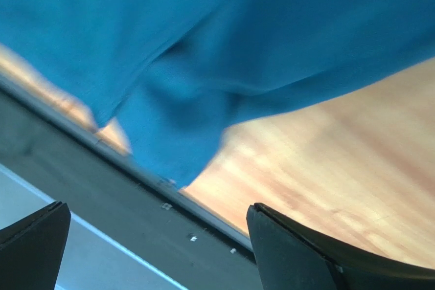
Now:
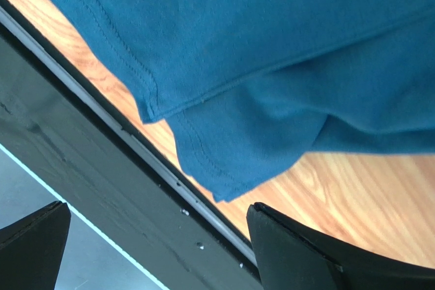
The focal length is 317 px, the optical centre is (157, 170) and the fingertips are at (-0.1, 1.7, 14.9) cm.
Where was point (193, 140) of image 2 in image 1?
[135, 132]
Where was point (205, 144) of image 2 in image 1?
[145, 133]
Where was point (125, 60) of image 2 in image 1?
[67, 77]
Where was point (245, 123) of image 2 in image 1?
[163, 109]
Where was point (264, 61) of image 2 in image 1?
[149, 52]
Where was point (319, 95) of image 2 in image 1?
[203, 71]
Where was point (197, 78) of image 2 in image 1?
[114, 80]
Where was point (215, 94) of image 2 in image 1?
[125, 90]
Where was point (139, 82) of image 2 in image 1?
[85, 93]
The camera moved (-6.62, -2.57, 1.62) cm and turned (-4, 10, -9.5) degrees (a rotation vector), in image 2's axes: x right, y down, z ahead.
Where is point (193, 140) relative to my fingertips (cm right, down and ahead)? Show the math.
Match in image 1: (135, 132)
Lens distortion: small
Without the rotation = (135, 132) rotated by (4, -10, 9.5) degrees = (87, 100)
Shift in x = 87 - 193 = -106 px
Pixels from centre = 87 - 157 = -70 px
Depth = (focal length * move right - pixels from centre * move ahead) / shift = (317 * (-6.62) - (-70) * 1.62) / (-106) = (-2098.54 - (-113.4)) / (-106) = -1985.14 / (-106) = 18.7 cm
Right of the camera = (x - centre x) * depth / focal length = (193 - 157) * 18.7 / 317 = 2.1 cm
Down from the camera = (y - centre y) * depth / focal length = (140 - 170) * 18.7 / 317 = -1.8 cm
From the fingertips = (right, down, depth) - fingertips = (2.1, -1.8, 18.7) - (-0.1, 1.7, 14.9) = (2.2, -3.5, 3.8) cm
Would closing now pinch that exact spot? no
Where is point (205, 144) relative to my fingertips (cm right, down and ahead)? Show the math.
Match in image 1: (145, 133)
Lens distortion: small
Without the rotation = (145, 133) rotated by (4, -10, 9.5) degrees = (97, 103)
Shift in x = 97 - 205 = -108 px
Pixels from centre = 97 - 157 = -60 px
Depth = (focal length * move right - pixels from centre * move ahead) / shift = (317 * (-6.62) - (-60) * 1.62) / (-108) = (-2098.54 - (-97.2)) / (-108) = -2001.34 / (-108) = 18.5 cm
Right of the camera = (x - centre x) * depth / focal length = (205 - 157) * 18.5 / 317 = 2.8 cm
Down from the camera = (y - centre y) * depth / focal length = (144 - 170) * 18.5 / 317 = -1.5 cm
From the fingertips = (right, down, depth) - fingertips = (2.8, -1.5, 18.5) - (-0.1, 1.7, 14.9) = (2.9, -3.2, 3.6) cm
Would closing now pinch that exact spot? no
